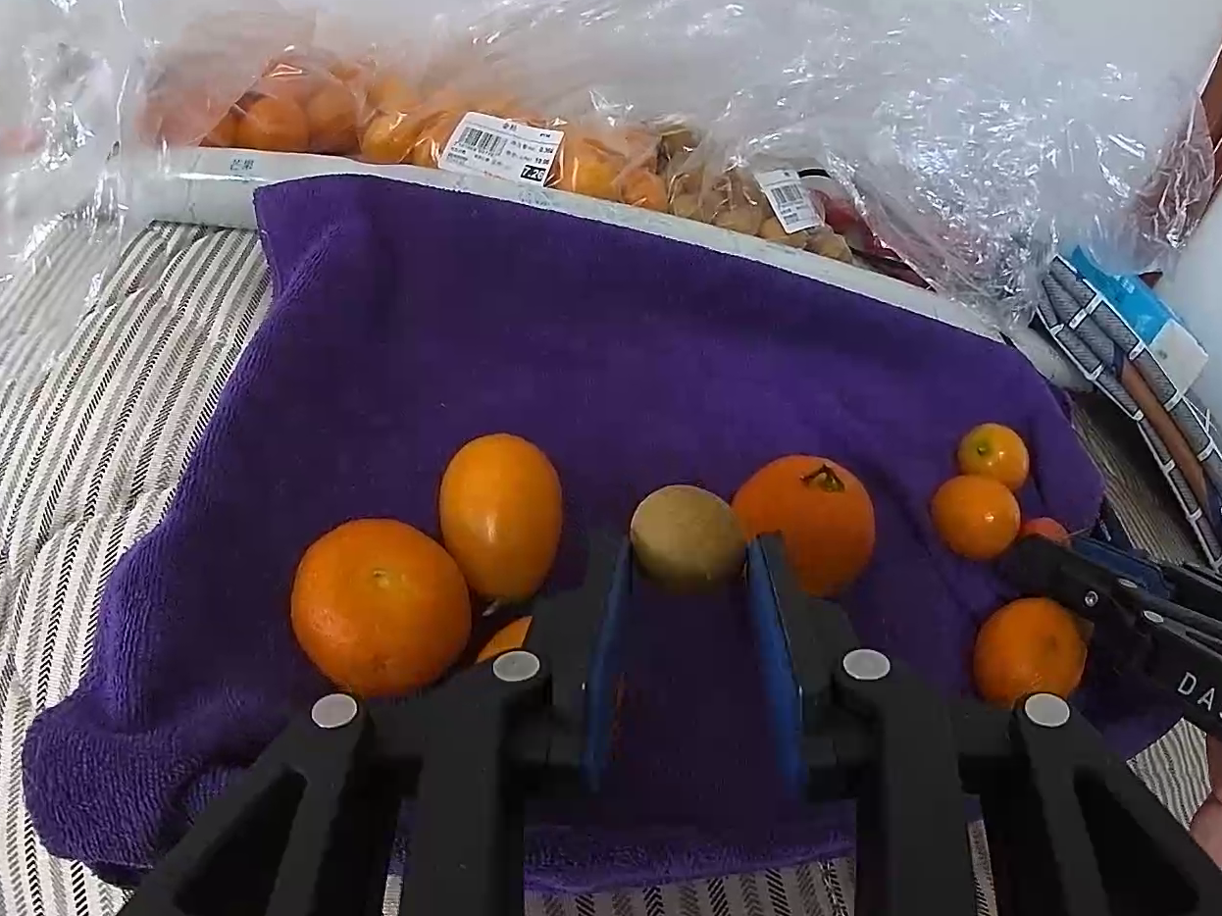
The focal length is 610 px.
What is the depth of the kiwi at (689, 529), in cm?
12.7
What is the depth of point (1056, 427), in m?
0.262
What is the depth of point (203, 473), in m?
0.100
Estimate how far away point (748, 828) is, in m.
0.117
